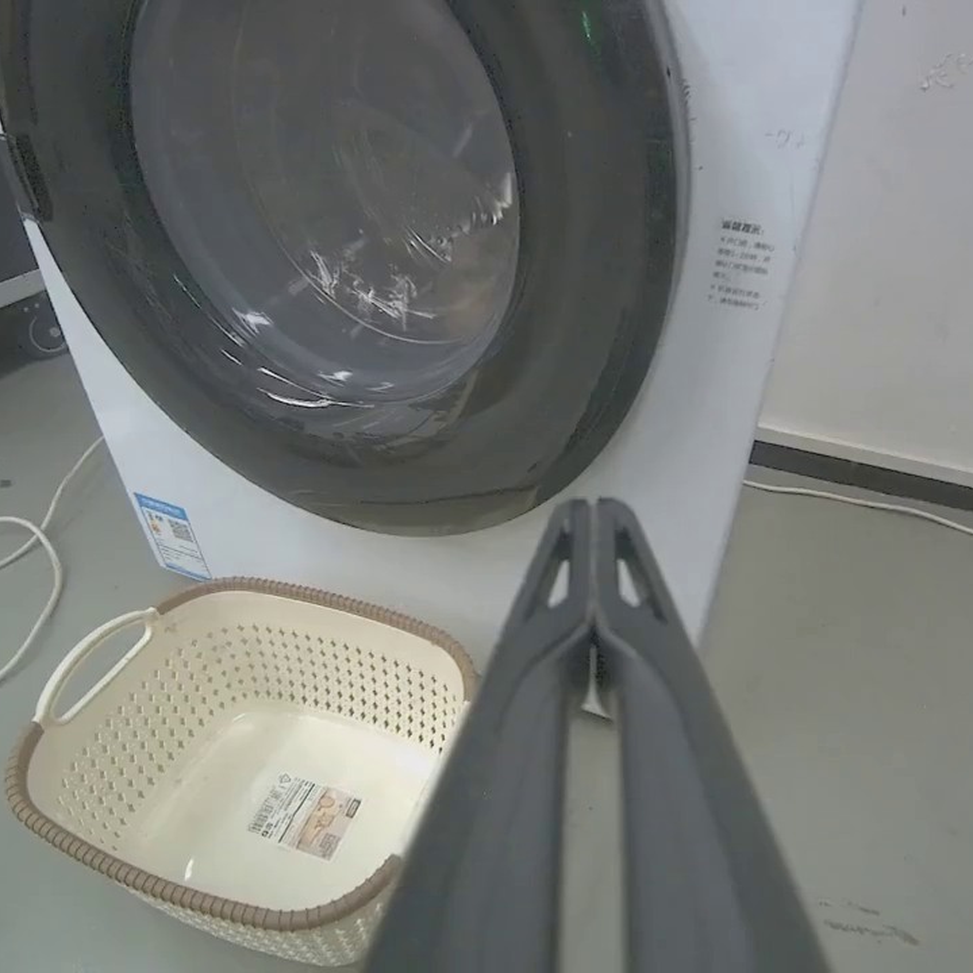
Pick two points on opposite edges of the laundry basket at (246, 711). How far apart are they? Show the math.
True size ≈ 25.6 cm
Edges: (164, 911), (298, 589)
Size in pixels = √((298 - 164)² + (911 - 589)²) = 349 px
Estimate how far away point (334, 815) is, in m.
0.569
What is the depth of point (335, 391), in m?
0.524
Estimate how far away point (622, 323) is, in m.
0.354
